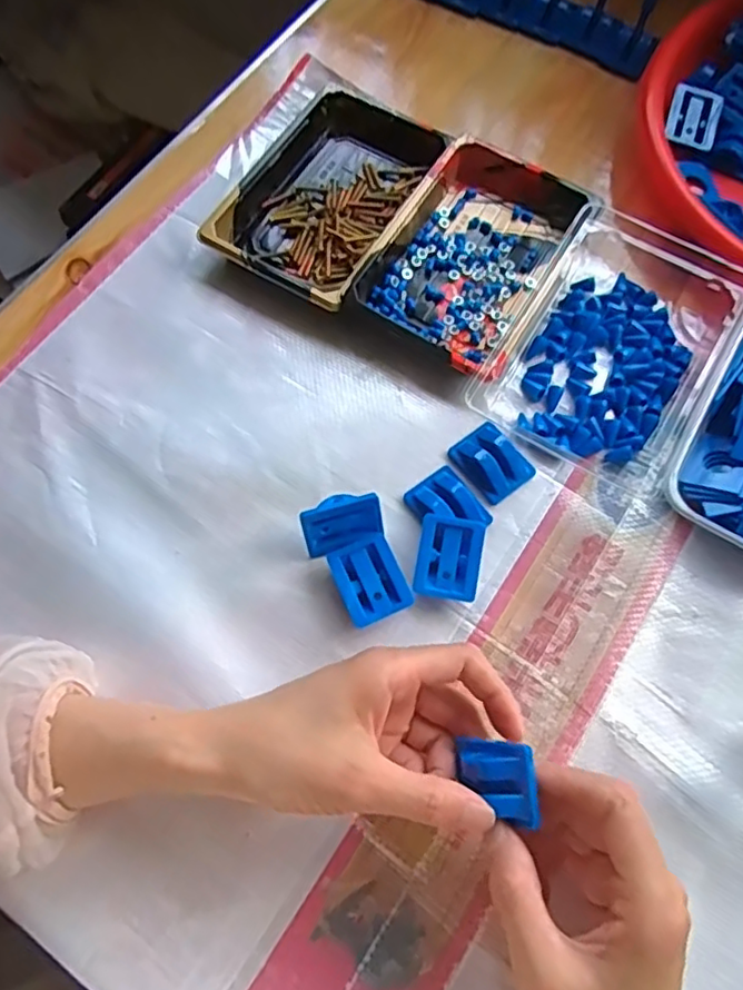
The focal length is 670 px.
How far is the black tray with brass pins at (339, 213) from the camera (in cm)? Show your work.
Edges: (390, 110), (262, 277)
Physical size ≈ 14.4 cm
Size in pixels = √((390 - 262)² + (277 - 110)²) = 210 px
Depth = focal length · physical size / size in pixels = 670 · 14.4 / 210 = 45.9 cm
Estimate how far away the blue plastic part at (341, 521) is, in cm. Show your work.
Edges: (303, 535), (380, 505)
Physical size ≈ 4.6 cm
Size in pixels = √((380 - 303)² + (535 - 505)²) = 83 px
Depth = focal length · physical size / size in pixels = 670 · 4.6 / 83 = 37.1 cm
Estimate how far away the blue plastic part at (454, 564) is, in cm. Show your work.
Edges: (454, 517), (441, 599)
Physical size ≈ 4.6 cm
Size in pixels = √((454 - 441)² + (599 - 517)²) = 83 px
Depth = focal length · physical size / size in pixels = 670 · 4.6 / 83 = 37.1 cm
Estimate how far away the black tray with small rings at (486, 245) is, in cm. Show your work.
Edges: (519, 161), (420, 339)
Physical size ≈ 13.3 cm
Size in pixels = √((519 - 420)² + (339 - 161)²) = 204 px
Depth = focal length · physical size / size in pixels = 670 · 13.3 / 204 = 43.7 cm
